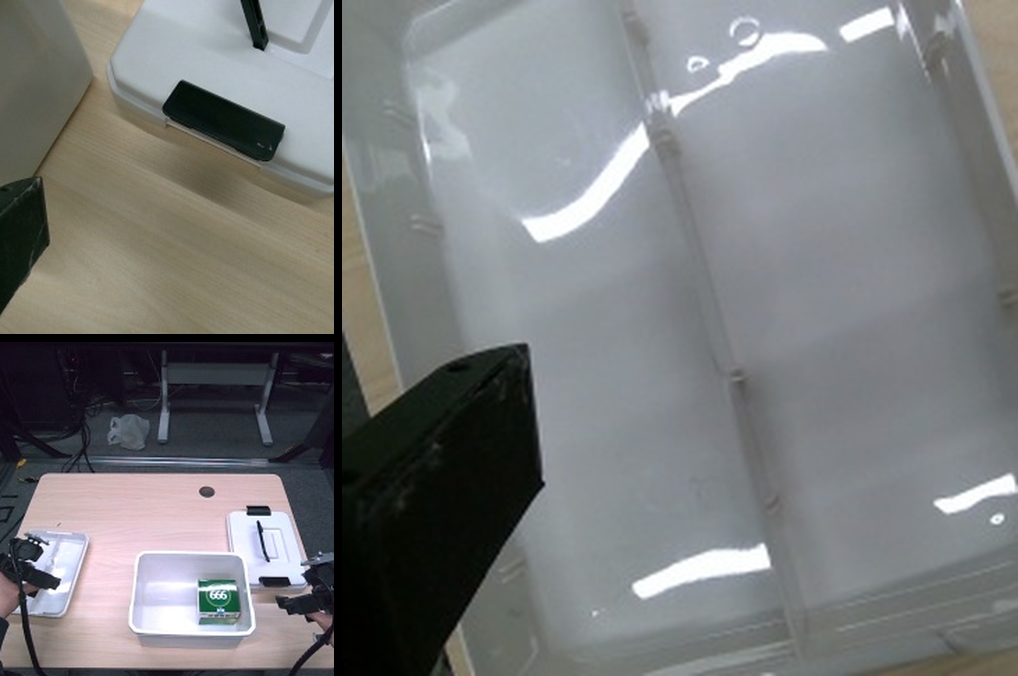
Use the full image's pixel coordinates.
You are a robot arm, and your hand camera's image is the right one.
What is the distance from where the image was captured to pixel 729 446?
185 mm

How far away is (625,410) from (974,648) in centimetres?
12.1

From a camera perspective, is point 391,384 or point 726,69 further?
point 391,384

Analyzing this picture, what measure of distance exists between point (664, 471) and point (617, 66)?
12.9 cm

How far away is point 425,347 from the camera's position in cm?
19.2

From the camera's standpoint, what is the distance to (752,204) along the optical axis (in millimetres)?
185

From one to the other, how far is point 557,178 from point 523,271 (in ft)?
0.104

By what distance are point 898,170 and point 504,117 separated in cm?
12.8

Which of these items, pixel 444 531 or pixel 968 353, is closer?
pixel 444 531

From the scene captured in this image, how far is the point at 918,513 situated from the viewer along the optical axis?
16.9 cm

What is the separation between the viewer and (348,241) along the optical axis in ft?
0.743

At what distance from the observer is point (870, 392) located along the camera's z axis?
0.174 m

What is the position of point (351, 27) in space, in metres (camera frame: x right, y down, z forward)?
(-0.100, -0.096, 0.203)

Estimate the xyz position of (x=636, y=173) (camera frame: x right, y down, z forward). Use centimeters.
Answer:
(-1.3, -5.2, 19.6)

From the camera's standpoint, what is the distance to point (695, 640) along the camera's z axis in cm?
18.6

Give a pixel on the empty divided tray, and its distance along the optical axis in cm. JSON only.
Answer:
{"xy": [731, 350], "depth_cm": 18.6}

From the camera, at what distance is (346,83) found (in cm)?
19.4

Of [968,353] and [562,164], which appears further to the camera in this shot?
[562,164]
